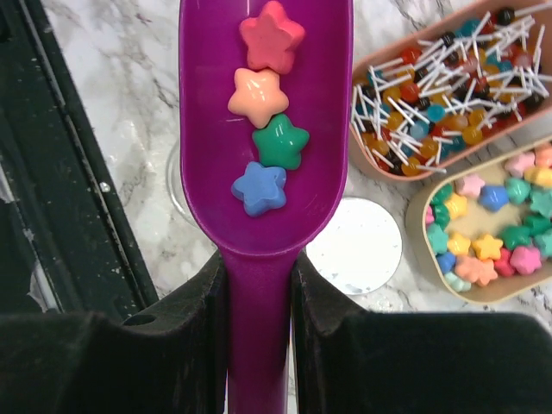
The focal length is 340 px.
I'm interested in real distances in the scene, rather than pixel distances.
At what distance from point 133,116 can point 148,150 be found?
0.033 metres

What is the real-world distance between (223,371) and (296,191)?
6.9cm

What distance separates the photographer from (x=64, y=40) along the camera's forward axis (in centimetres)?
29.2

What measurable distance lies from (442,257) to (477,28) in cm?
19.2

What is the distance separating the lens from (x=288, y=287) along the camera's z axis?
11.7 centimetres

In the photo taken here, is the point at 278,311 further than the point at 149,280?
No

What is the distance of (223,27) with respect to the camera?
0.122m

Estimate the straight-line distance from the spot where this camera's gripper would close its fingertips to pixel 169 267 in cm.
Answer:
16.9

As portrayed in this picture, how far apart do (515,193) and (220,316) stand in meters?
0.289

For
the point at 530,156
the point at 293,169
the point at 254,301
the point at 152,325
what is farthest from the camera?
the point at 530,156

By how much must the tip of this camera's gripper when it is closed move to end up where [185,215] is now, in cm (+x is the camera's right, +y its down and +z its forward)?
(-7.5, -1.5, 14.2)

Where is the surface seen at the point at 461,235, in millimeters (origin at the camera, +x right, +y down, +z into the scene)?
(154, 22, 284)

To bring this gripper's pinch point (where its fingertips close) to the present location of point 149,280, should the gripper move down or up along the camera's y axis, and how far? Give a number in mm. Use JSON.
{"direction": "down", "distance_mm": 42}

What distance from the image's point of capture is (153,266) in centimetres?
29.0

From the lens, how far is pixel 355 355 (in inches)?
1.41

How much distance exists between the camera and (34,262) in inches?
11.18

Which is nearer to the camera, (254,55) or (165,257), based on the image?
(254,55)

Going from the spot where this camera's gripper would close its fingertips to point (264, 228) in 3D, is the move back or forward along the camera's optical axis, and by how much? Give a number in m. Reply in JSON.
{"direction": "back", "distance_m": 0.023}

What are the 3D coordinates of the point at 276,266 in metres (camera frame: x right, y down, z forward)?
(-0.001, 0.019, 0.114)

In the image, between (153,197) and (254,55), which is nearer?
(254,55)

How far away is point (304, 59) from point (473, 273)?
8.95 inches

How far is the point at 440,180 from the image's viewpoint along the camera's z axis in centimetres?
25.9

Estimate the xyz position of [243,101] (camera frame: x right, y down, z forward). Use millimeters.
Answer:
(-13, -41, 128)

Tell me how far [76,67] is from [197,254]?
19.5 cm

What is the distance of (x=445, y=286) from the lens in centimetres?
25.7

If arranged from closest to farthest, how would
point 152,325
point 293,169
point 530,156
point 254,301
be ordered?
point 152,325
point 254,301
point 293,169
point 530,156

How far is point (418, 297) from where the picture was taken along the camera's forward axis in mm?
295
